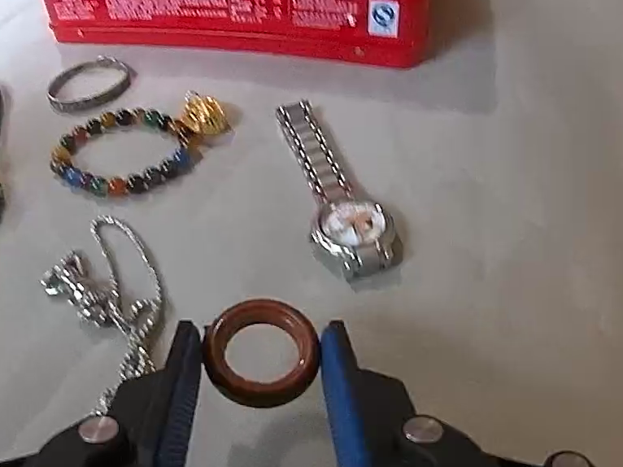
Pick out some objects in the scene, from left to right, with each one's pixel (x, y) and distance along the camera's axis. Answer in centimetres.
1. silver chain necklace: [98, 302], 16.9 cm
2. colorful beaded bracelet: [202, 116], 22.4 cm
3. silver wristwatch: [351, 233], 17.5 cm

